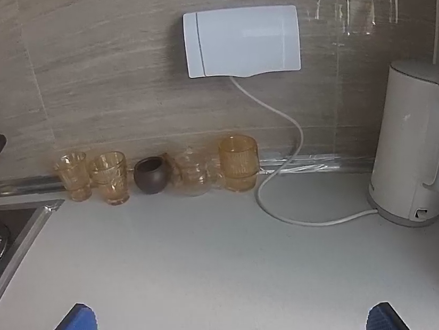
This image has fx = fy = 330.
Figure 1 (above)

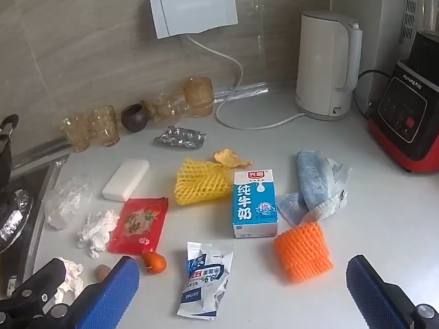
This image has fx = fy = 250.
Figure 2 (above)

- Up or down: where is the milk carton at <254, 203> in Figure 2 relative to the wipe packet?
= up
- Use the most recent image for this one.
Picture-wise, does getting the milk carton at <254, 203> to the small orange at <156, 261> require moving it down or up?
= down
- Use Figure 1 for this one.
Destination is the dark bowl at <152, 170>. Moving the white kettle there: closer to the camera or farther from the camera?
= farther
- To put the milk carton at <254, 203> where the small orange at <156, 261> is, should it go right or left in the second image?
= left
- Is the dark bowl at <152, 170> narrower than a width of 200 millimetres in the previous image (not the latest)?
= yes
